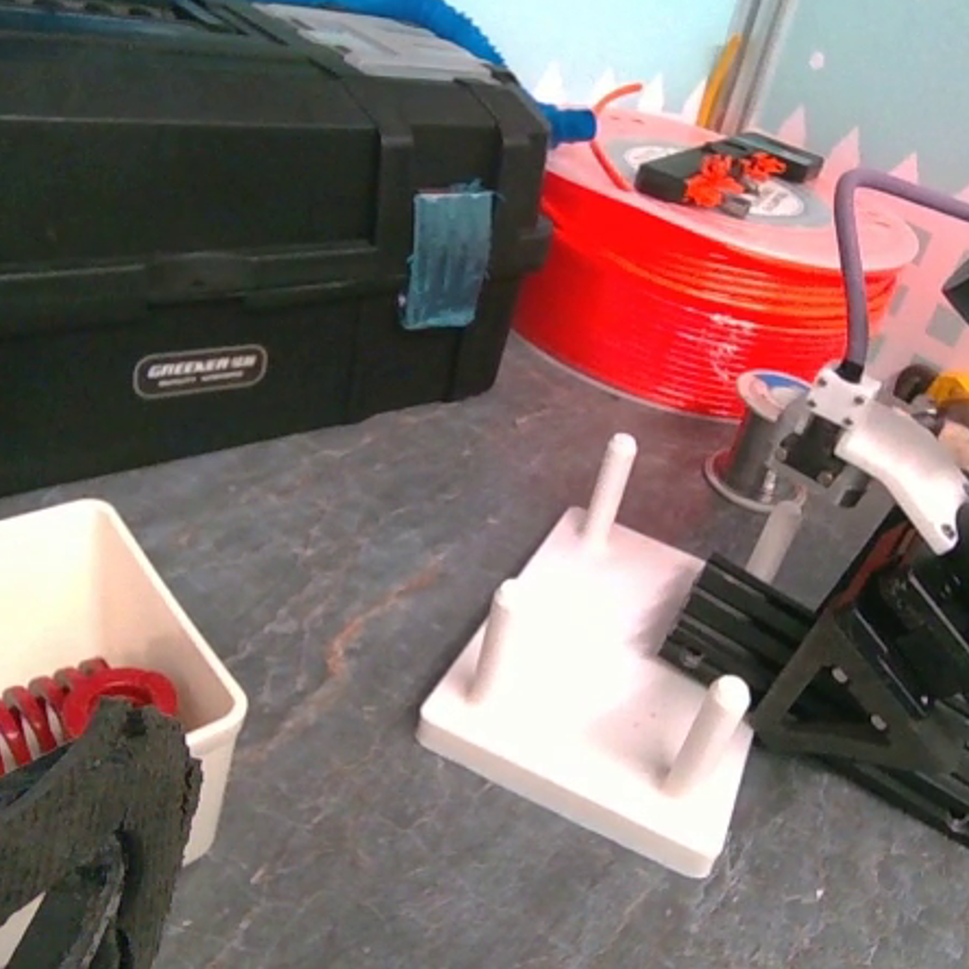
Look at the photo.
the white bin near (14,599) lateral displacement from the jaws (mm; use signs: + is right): -198
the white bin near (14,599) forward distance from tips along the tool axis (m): 0.16
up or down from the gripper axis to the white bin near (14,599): down
